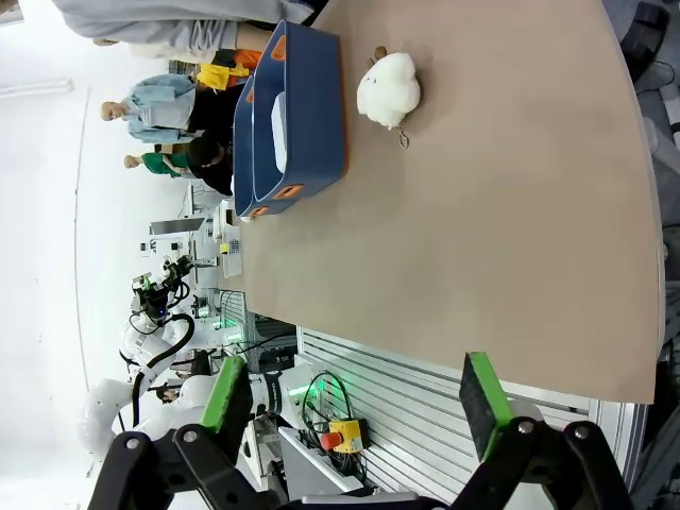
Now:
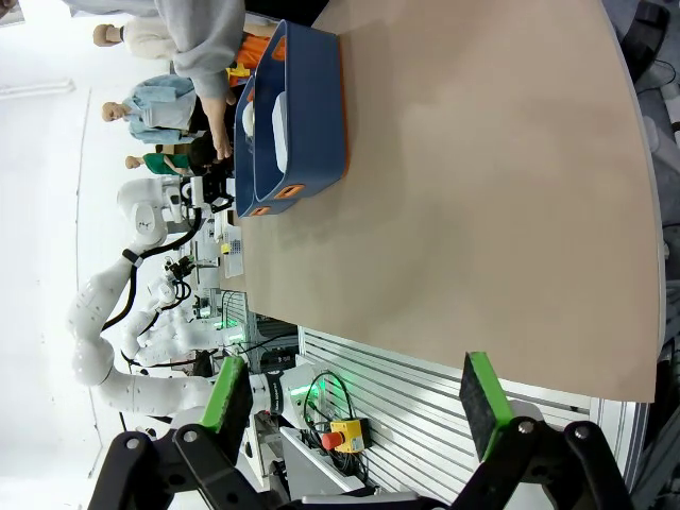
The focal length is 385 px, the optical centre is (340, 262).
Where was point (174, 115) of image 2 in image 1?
[173, 114]
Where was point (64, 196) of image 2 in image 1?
[62, 195]
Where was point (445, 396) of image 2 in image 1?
[444, 397]
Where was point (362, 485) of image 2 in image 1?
[361, 485]
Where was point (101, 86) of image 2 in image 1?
[100, 85]
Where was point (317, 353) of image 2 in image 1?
[315, 353]
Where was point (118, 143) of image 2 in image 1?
[117, 143]
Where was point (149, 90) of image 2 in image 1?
[148, 90]
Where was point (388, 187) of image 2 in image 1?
[387, 187]
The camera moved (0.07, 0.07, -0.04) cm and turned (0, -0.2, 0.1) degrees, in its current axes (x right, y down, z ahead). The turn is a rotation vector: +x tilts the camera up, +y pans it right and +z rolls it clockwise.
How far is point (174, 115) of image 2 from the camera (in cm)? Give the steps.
In image 1: (173, 114)
Lens distortion: too large to triangulate
Depth ≈ 251.2 cm
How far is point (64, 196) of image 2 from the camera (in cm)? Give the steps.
In image 1: (62, 195)
Lens distortion: too large to triangulate
Depth ≈ 407.3 cm
